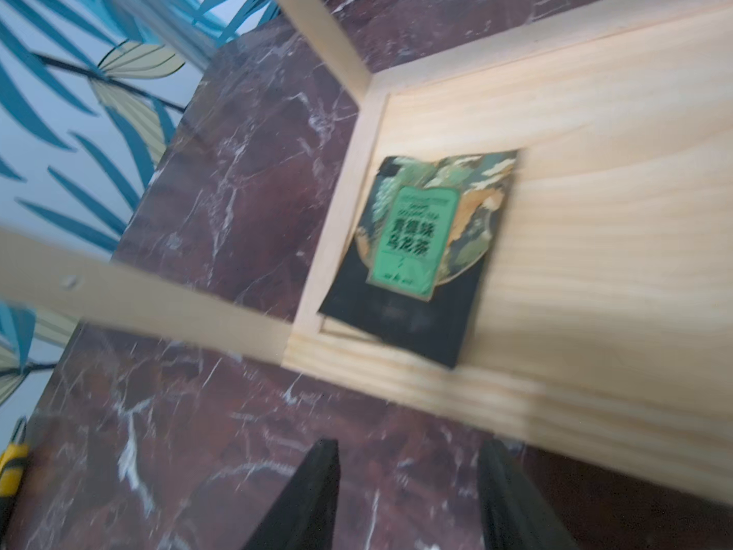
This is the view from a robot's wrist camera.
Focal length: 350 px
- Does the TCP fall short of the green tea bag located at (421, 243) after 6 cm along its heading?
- yes
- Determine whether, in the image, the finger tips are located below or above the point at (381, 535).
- above
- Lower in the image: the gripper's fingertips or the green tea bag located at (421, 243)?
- the gripper's fingertips
